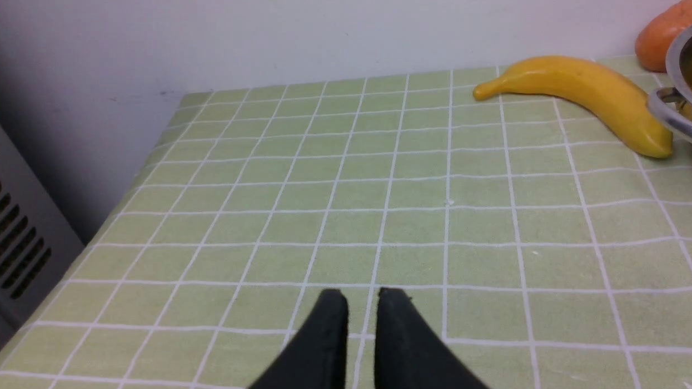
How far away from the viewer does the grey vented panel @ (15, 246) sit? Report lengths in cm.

57.8 cm.

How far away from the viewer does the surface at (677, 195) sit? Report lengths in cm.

34.2 cm.

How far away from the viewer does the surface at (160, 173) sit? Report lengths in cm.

45.8 cm.

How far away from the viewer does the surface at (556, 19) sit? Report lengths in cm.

48.7 cm.

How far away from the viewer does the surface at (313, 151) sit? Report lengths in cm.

45.3 cm.

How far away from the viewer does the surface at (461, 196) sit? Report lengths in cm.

37.6 cm.

